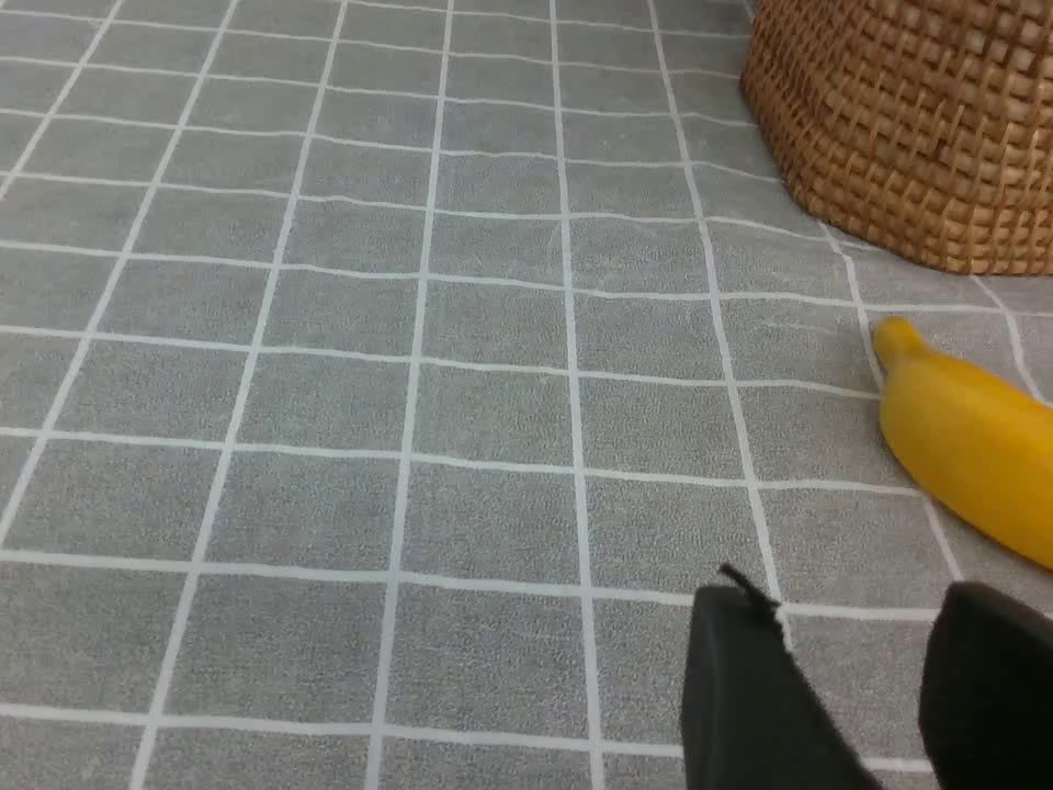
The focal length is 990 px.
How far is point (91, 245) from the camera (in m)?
0.32
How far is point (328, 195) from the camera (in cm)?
34.7
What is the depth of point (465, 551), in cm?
24.3
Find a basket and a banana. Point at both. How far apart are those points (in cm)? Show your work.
Basket: at (955, 113), depth ≈ 30.9 cm
Banana: at (1043, 481), depth ≈ 24.0 cm
Gap across the image ≈ 11.0 cm
Depth gap = 30.9 − 24.0 = 6.9 cm
Straight-line distance = √(gap across the image² + depth gap²) = √(11.0² + 6.9²) = 13.0 cm
